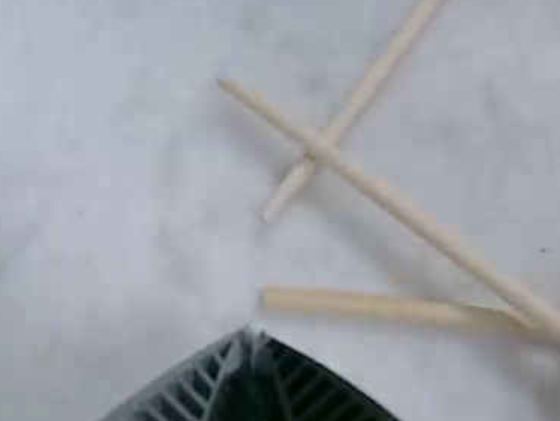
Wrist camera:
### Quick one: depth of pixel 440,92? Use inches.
6.1 inches.

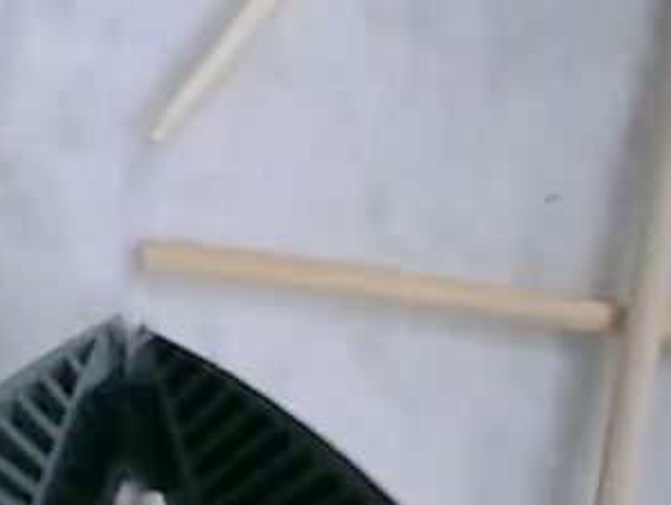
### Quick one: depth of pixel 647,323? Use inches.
6.2 inches.

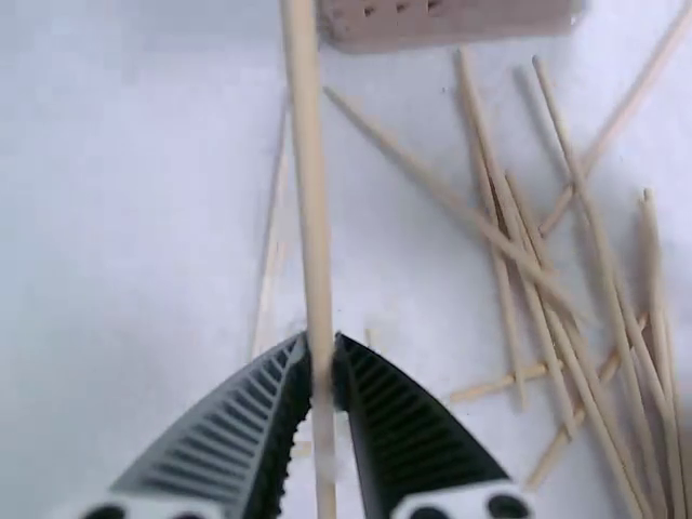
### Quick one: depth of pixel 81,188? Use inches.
10.3 inches.

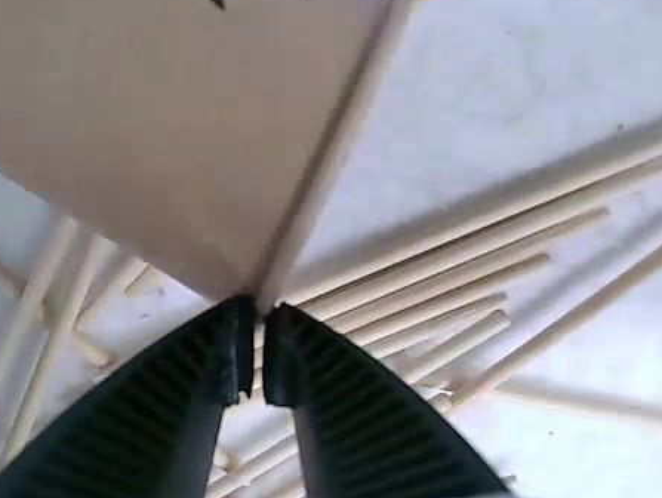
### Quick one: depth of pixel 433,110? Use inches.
7.2 inches.

